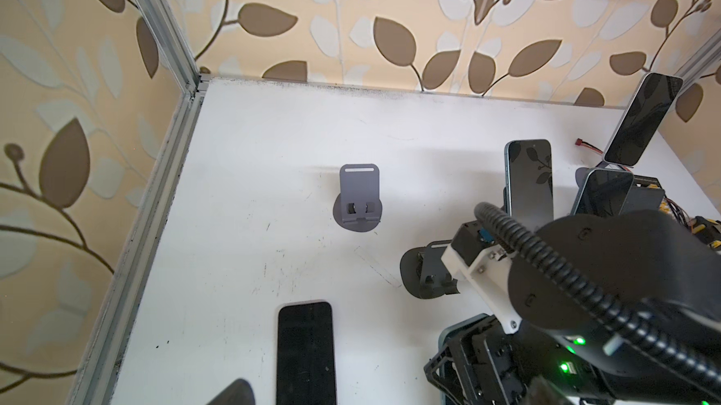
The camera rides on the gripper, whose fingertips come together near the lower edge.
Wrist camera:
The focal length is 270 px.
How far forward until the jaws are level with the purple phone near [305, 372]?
~17.6 cm
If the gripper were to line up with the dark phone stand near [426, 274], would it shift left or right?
right
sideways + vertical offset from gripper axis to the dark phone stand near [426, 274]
right: 5.1 cm, then down: 12.1 cm
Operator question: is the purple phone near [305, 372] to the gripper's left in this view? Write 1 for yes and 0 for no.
1
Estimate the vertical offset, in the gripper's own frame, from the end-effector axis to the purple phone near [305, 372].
down: 20.7 cm
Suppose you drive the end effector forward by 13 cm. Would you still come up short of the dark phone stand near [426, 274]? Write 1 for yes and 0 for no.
1
